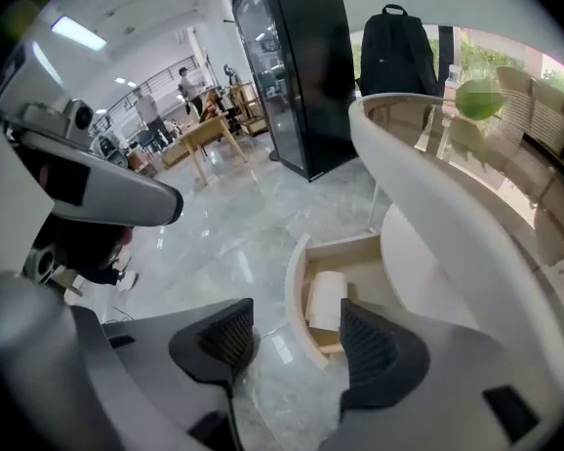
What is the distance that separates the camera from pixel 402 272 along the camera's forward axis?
0.253 metres

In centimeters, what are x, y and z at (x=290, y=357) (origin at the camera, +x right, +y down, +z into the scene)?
(2.0, 41.7, 37.4)

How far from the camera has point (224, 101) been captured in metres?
2.143

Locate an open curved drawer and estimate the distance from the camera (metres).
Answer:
(309, 267), 0.396 metres

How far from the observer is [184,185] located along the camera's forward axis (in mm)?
1574

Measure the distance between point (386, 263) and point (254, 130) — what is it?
230.0cm

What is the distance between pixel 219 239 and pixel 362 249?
721mm

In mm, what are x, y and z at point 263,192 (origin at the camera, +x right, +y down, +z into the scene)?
(-120, -216, 964)

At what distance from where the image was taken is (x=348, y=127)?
76.8 centimetres

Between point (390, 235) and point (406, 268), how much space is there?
88 millimetres

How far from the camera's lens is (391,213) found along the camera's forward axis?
0.335 meters

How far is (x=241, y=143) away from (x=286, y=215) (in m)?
1.817

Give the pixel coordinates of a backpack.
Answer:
(396, 34)

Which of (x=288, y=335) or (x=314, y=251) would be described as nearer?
(x=314, y=251)

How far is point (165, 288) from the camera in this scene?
691 millimetres

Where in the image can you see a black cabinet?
(309,63)

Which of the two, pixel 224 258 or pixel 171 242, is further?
pixel 171 242

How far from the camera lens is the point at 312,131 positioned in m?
0.681

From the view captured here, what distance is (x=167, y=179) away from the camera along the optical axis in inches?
85.37

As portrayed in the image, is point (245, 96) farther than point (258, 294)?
Yes
